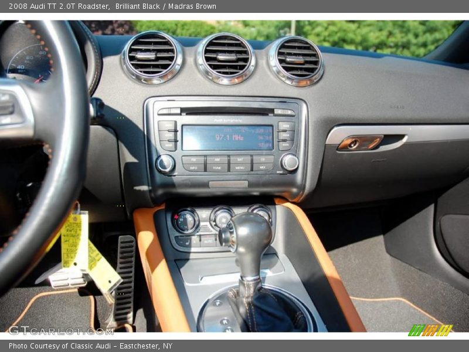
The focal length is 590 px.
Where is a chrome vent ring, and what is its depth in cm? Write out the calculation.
Pixel: (152, 57)
Opposite edges: (121, 60), (182, 55)
Span in pixels = sqrt((182 - 121)^2 + (60 - 55)^2) = 61 px
Real span: about 8.2 cm
Depth = focal length * real span / span in pixels = 590 * 8.2 / 61 = 79.3 cm
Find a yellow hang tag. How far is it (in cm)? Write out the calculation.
Pixel: (102, 273)
Opposite edges: (88, 241), (113, 302)
Span in pixels = sqrt((113 - 88)^2 + (302 - 241)^2) = 66 px
Real span: about 8.5 cm
Depth = focal length * real span / span in pixels = 590 * 8.5 / 66 = 76.0 cm
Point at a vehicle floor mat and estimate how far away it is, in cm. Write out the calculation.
Pixel: (393, 314)
Opposite edges: (356, 308), (443, 322)
Span in pixels = sqrt((443 - 356)^2 + (322 - 308)^2) = 88 px
Real span: about 16.5 cm
Depth = focal length * real span / span in pixels = 590 * 16.5 / 88 = 110.6 cm
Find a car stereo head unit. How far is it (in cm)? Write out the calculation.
Pixel: (225, 146)
Opposite edges: (147, 145), (305, 146)
Span in pixels = sqrt((305 - 147)^2 + (146 - 145)^2) = 158 px
Real span: about 22.2 cm
Depth = focal length * real span / span in pixels = 590 * 22.2 / 158 = 82.9 cm
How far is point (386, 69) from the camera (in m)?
0.889
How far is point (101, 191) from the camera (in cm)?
82.0
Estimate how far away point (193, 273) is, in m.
0.830
